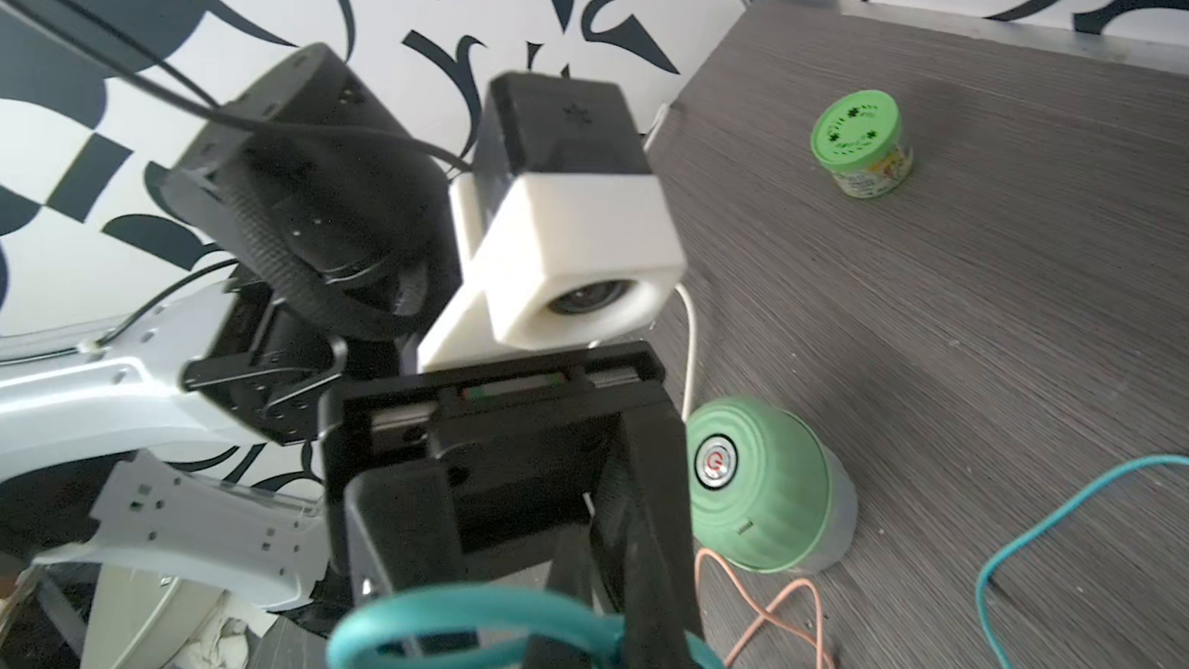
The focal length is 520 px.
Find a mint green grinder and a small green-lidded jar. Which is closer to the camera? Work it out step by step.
Mint green grinder: pixel (773, 497), depth ≈ 26.7 cm
Small green-lidded jar: pixel (860, 150), depth ≈ 39.7 cm
Depths: 26.7 < 39.7
Closer to the camera: mint green grinder
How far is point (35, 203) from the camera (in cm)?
53.4
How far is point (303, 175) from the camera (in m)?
0.155
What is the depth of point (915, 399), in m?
0.344
